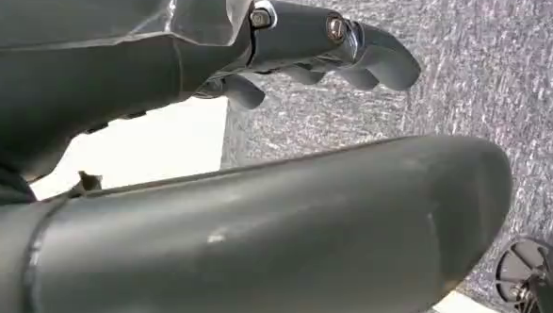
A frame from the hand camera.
Which is nearer in depth, point (x=537, y=168) or point (x=214, y=162)? -> Point (x=537, y=168)
Estimate depth: point (x=521, y=79). -> 50.7cm
Which one is closer up, point (x=264, y=142) or point (x=544, y=56)? -> Point (x=544, y=56)
Estimate, in the real 3D scene, the distance from point (x=445, y=36) to point (x=537, y=168). -> 23.9cm
Depth estimate for point (x=445, y=36), please. -> 60.1cm
What is the distance between the camera and point (x=364, y=129)? -> 72.6cm
Estimate the true distance between point (x=364, y=129) and point (x=264, y=142). -> 30.4cm
